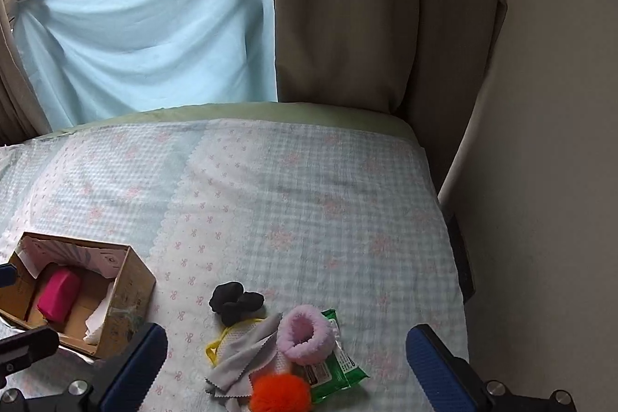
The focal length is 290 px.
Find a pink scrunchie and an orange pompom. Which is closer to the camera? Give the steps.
Pink scrunchie: pixel (305, 338), depth ≈ 32.9 cm
Orange pompom: pixel (279, 400), depth ≈ 27.9 cm
Depths: 27.9 < 32.9
Answer: orange pompom
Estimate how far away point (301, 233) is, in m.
0.479
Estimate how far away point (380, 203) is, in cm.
50.7
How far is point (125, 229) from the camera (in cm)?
51.3
